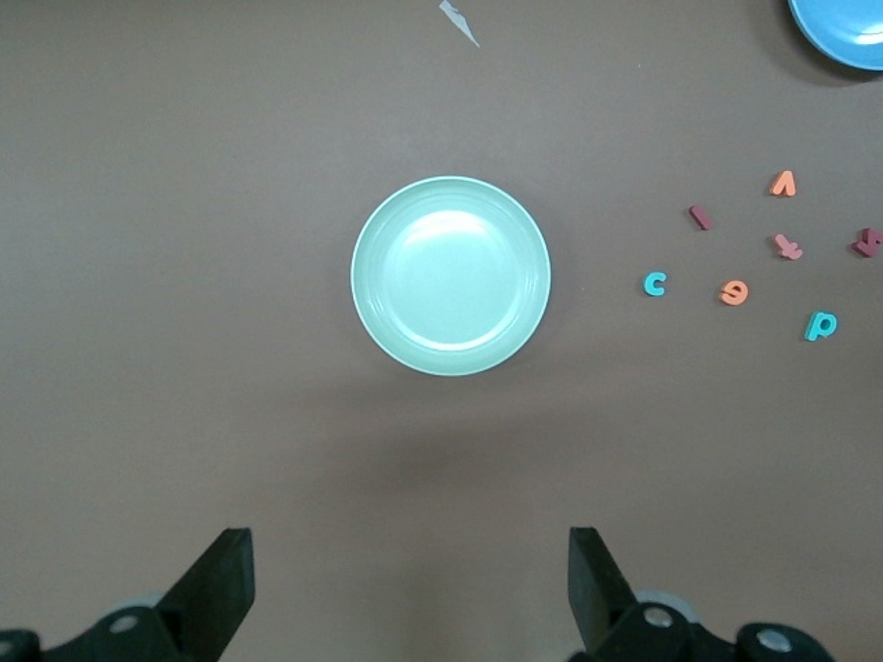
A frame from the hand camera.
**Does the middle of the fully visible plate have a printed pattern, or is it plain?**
Plain, with shiny reflections

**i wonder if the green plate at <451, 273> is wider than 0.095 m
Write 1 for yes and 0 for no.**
1

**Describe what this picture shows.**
A pale green plate sits on a grey-brown surface with small colorful letters to its right, part of a blue plate in the top right corner, and two black gripper fingers at the bottom.

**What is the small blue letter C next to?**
It is next to an orange piece shaped like an S or a 9.

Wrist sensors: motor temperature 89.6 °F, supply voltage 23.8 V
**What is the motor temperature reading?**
89.6 °F

